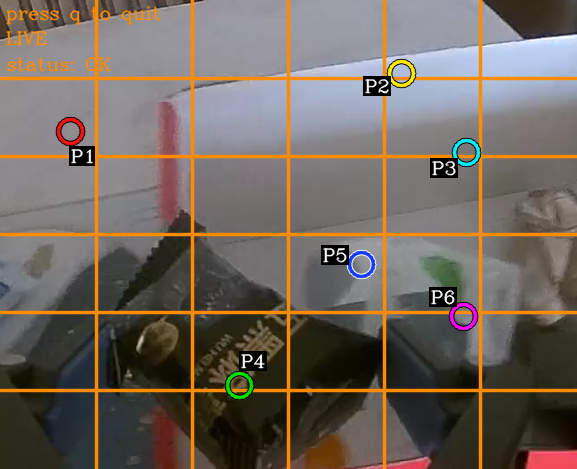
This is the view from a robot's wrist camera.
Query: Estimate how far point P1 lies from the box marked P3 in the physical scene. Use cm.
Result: Approx. 31.3 cm
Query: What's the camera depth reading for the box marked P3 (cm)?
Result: Approx. 36.3 cm
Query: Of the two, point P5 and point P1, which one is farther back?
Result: Point P1
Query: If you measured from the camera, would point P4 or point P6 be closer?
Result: Point P4
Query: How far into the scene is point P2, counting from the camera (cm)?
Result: Approx. 32.5 cm
